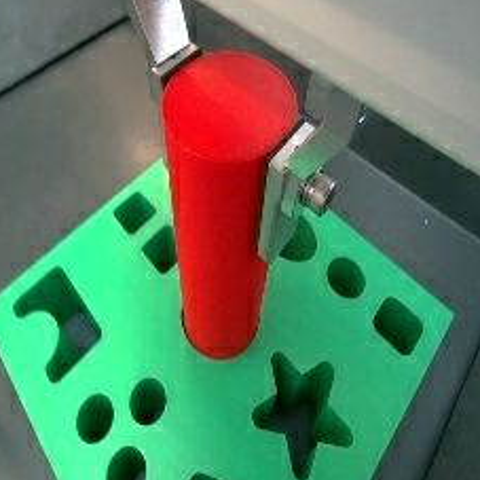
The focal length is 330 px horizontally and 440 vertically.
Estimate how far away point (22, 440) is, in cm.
23.5
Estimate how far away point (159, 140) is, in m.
0.372
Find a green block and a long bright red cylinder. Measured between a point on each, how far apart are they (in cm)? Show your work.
Green block: at (125, 385), depth ≈ 20.2 cm
Long bright red cylinder: at (223, 115), depth ≈ 11.8 cm
Gap across the image ≈ 11.1 cm
Depth gap = 20.2 − 11.8 = 8.4 cm
Distance = √(gap across the image² + depth gap²) = √(11.1² + 8.4²) = 13.9 cm
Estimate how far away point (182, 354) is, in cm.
21.0
